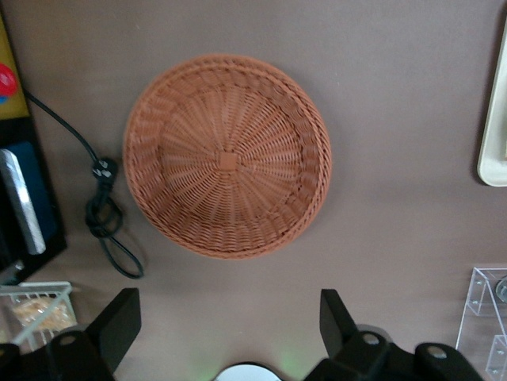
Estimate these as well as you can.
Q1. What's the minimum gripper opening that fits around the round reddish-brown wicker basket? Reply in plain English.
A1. The round reddish-brown wicker basket is approximately 292 mm in width.

